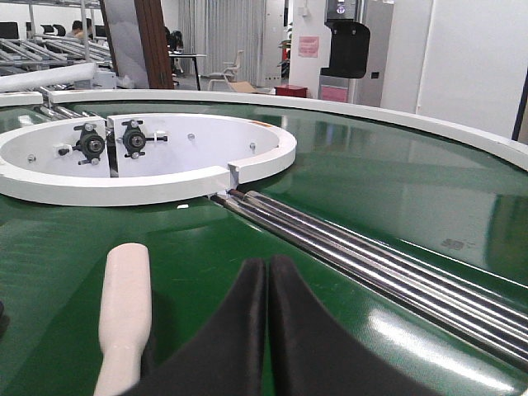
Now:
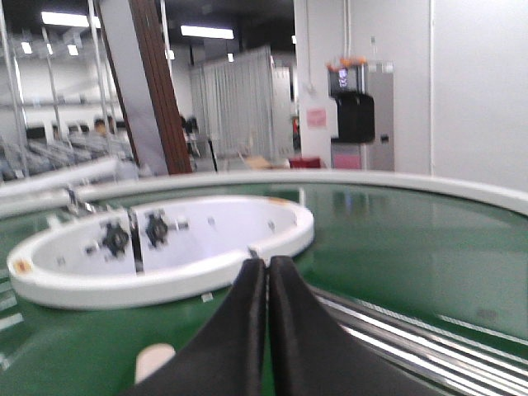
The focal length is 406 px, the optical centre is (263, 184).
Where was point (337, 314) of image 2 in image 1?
[308, 230]
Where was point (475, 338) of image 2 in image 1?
[439, 264]
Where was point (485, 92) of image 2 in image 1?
[482, 37]
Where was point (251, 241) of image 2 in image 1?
[231, 159]
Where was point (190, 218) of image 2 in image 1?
[169, 131]
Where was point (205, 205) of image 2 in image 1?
[185, 120]
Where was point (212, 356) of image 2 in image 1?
on the gripper
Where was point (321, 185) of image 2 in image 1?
[306, 112]
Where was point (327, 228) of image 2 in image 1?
[307, 154]
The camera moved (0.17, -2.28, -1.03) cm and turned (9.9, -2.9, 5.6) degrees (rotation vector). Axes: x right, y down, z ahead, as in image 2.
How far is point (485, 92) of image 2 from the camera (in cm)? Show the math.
In image 1: (482, 37)
Lens distortion: small
Without the rotation = (482, 37) rotated by (-9.9, 2.9, -5.6) degrees = (485, 89)
Parallax in y = 89 - 92 = -3 px, too small to triangulate
Depth ≈ 315.2 cm
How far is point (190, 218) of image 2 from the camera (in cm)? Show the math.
In image 1: (169, 131)
Lens distortion: small
Without the rotation = (169, 131) rotated by (-9.9, 2.9, -5.6) degrees = (190, 210)
Parallax in y = 210 - 218 = -8 px, too small to triangulate
Depth ≈ 117.3 cm
